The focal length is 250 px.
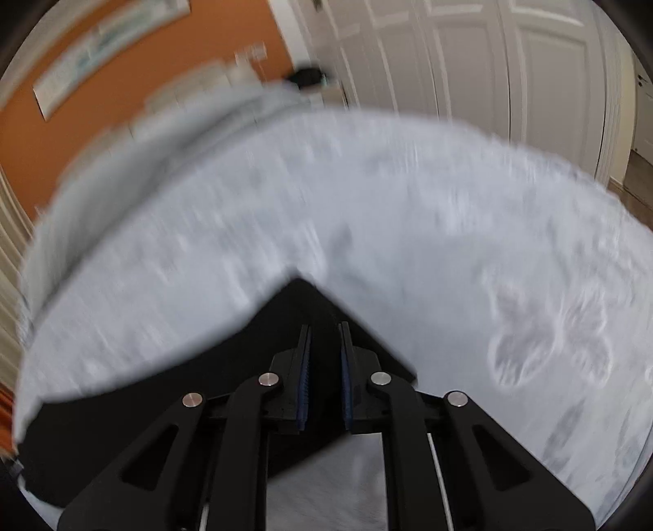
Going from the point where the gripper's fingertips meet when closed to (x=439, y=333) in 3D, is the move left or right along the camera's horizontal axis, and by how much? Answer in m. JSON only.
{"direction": "right", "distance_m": 0.076}

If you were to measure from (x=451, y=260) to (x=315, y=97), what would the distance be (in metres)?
0.993

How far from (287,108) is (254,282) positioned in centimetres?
87.6

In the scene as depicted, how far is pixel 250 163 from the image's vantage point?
51.2 cm

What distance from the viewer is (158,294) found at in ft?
0.933

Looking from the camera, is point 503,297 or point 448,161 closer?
point 503,297

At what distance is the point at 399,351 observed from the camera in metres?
0.154

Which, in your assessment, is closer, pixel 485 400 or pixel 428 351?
pixel 485 400

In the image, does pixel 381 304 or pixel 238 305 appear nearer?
pixel 381 304

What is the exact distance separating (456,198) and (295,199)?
7.95 inches

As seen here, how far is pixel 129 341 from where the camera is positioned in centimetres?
24.0

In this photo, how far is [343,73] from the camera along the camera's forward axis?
140.7 cm

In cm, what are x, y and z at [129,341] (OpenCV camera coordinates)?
(-25.1, 9.8, 24.0)

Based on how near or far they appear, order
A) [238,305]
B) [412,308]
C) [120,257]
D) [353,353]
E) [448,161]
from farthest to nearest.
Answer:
[120,257], [448,161], [238,305], [412,308], [353,353]

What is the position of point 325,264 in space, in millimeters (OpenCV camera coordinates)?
(0, 0, 228)

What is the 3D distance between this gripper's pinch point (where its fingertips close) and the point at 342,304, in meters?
0.066

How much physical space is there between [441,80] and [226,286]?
4.075 feet

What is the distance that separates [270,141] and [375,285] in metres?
0.559

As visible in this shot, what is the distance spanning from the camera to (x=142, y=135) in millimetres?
655

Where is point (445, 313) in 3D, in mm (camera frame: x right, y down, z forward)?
(85, 34, 160)

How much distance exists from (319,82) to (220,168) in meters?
1.466

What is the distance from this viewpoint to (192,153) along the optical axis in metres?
0.762

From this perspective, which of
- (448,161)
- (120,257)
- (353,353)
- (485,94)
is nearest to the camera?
(353,353)

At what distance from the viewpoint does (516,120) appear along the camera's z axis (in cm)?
64.5

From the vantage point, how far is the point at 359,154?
37.3 centimetres

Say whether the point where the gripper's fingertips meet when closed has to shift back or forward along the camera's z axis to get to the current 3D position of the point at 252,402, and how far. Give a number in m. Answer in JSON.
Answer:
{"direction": "back", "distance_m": 0.064}

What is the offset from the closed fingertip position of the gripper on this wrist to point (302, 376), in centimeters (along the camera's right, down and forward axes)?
(-0.9, 0.3, -4.5)
